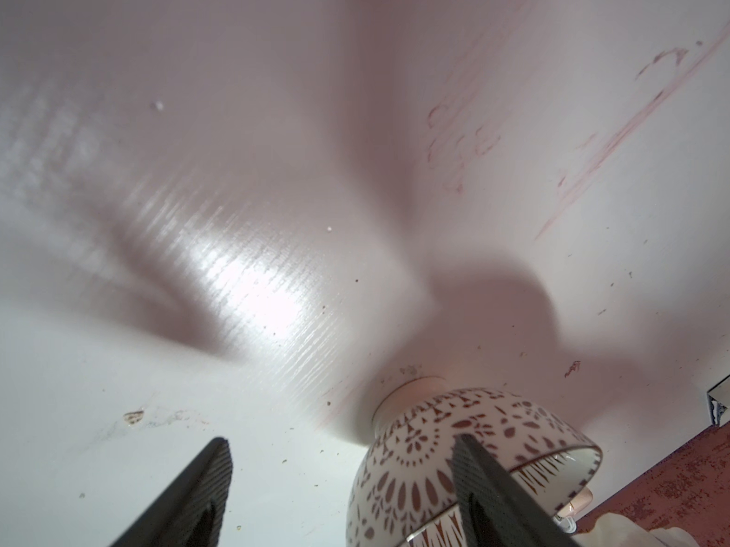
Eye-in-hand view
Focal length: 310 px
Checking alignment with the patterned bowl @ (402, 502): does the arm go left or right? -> right
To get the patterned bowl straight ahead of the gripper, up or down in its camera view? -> down
